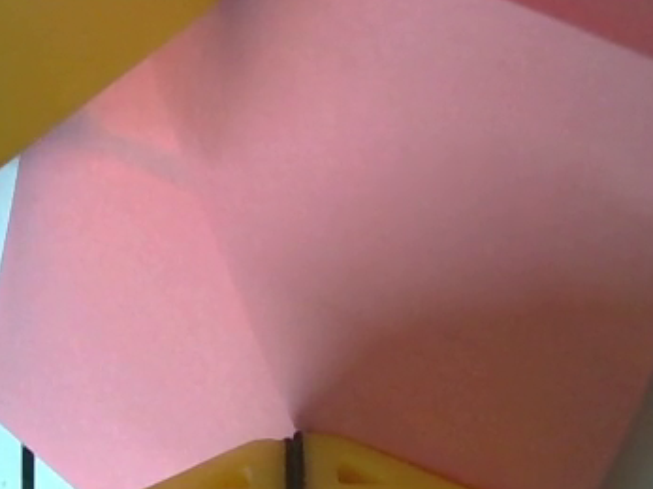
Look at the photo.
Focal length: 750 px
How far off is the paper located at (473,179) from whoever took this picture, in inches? Roughly 3.0 inches.
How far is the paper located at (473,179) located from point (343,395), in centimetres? Somewhere around 3.2 centimetres.
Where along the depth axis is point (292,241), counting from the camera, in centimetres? It's 9.0 centimetres away.
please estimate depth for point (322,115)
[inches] I'd estimate 3.3 inches.
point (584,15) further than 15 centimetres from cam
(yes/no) No
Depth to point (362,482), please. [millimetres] Around 81 millimetres.
